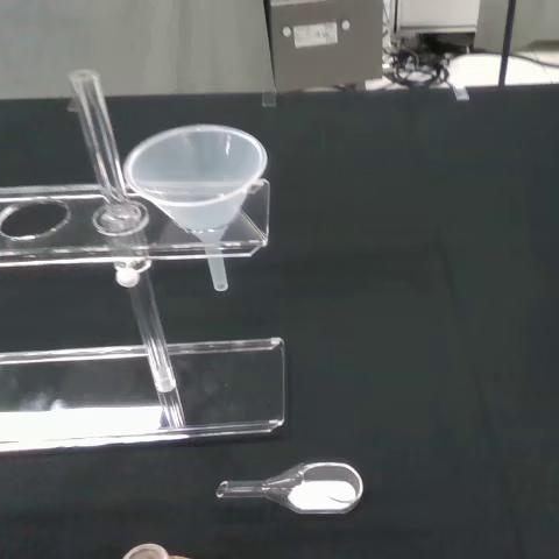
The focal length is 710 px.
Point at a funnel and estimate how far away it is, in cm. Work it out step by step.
Location: (197, 171)
Opposite edges: (176, 221), (263, 149)
Span in the image = √((263 - 176)² + (221 - 149)²) = 113 px
Actual span ≈ 7.3 cm
Depth = focal length × actual span / span in the image = 710 × 7.3 / 113 = 45.9 cm
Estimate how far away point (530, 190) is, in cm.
83.9
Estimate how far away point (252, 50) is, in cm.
184.7
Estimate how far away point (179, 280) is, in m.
0.71
